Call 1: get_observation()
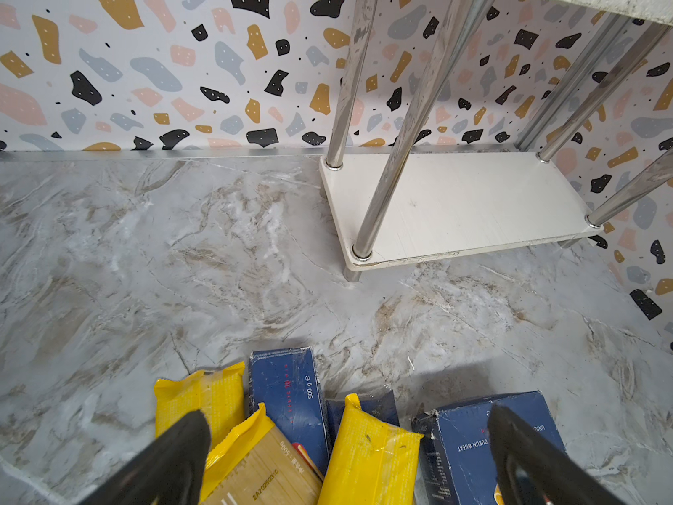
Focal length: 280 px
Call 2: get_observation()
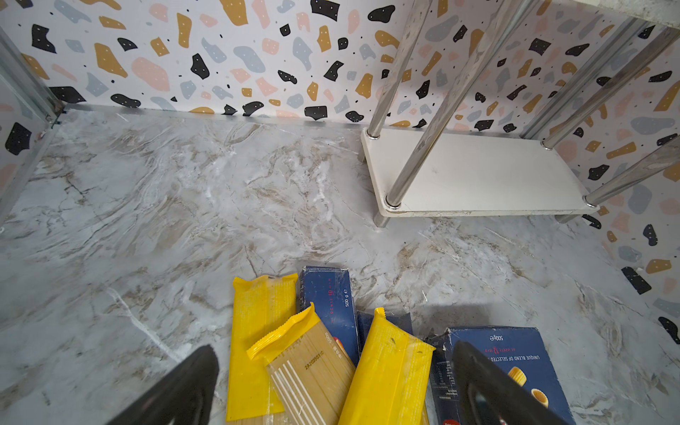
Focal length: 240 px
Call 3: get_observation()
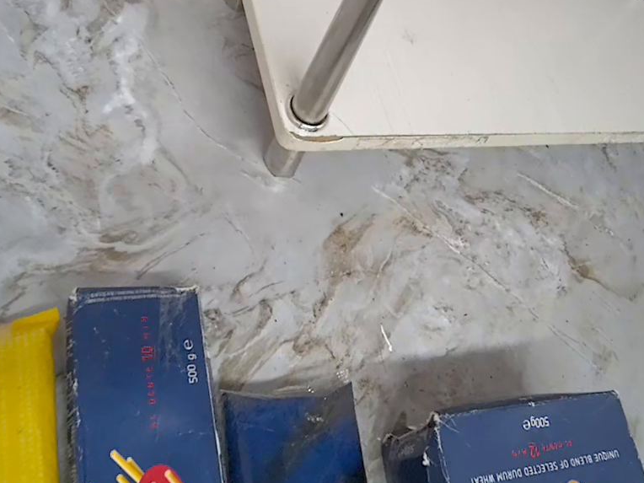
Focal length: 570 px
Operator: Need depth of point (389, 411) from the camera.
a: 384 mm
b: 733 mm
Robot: a
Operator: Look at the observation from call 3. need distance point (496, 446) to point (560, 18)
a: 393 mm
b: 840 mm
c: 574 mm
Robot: a
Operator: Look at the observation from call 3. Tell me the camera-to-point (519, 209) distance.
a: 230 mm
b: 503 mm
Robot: b
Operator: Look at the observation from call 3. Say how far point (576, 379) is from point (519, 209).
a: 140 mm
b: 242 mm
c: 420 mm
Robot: a
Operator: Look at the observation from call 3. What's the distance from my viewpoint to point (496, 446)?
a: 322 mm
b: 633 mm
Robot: a
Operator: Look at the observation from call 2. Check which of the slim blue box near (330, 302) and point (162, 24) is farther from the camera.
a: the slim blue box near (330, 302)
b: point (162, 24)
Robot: b
